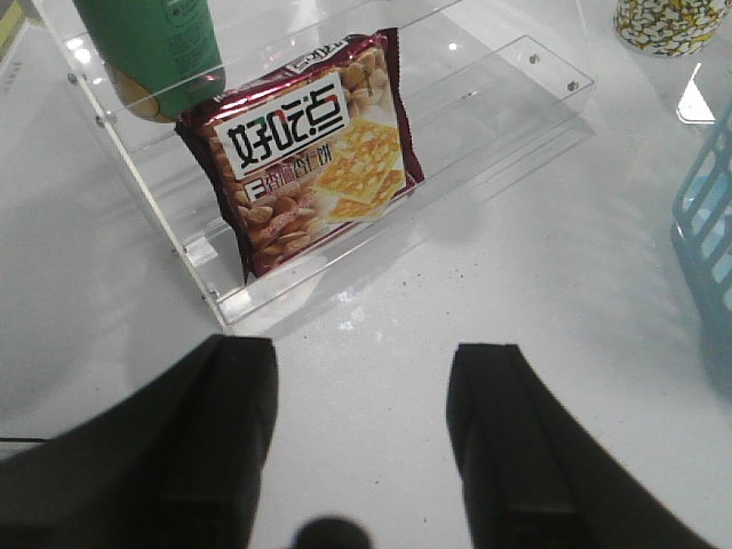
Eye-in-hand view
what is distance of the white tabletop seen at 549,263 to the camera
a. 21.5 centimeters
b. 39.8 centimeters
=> b.
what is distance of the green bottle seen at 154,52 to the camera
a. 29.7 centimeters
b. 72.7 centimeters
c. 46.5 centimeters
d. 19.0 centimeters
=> a.
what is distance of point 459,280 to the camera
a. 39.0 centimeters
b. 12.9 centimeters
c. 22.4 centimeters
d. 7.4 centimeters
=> a.
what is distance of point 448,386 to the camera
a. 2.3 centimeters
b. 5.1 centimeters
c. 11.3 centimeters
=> c.
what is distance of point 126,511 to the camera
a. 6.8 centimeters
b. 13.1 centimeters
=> a.
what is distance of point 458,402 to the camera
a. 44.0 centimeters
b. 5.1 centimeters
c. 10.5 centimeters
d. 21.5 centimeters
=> c.
